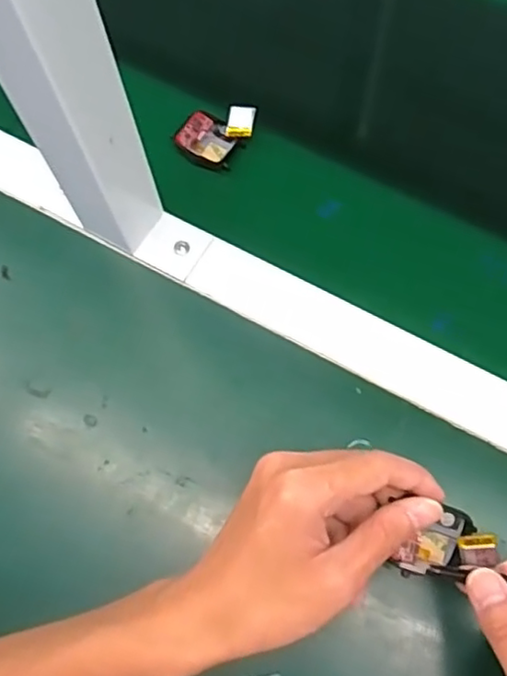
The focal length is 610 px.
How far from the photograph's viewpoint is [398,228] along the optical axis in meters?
0.413

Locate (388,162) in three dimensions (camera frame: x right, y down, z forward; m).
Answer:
(0.206, -0.264, 0.914)

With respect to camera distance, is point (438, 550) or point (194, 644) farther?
point (438, 550)

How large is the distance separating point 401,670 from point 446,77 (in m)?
0.747

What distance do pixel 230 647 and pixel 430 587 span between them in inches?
4.96

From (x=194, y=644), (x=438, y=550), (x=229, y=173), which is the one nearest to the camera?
(x=194, y=644)

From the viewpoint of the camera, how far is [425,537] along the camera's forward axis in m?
0.326

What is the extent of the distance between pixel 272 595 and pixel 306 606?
0.054 feet

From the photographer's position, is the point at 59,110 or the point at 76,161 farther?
the point at 76,161

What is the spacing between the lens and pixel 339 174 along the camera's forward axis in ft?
1.396

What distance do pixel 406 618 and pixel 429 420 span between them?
0.112 metres

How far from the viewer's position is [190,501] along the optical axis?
363 millimetres

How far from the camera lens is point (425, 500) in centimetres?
30.1

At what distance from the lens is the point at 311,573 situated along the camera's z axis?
0.280 m

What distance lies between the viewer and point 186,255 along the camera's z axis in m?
0.415

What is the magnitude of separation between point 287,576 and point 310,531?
2.2 centimetres

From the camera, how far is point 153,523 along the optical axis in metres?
0.360

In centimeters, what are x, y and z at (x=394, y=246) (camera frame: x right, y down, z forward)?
(9.7, -6.2, 41.3)

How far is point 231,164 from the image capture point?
0.440 metres

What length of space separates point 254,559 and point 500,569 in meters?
0.121

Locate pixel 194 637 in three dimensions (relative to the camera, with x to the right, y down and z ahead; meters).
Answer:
(-0.026, 0.135, 0.281)

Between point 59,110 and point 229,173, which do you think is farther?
point 229,173

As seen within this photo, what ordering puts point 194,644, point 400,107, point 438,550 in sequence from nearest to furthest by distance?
point 194,644 → point 438,550 → point 400,107
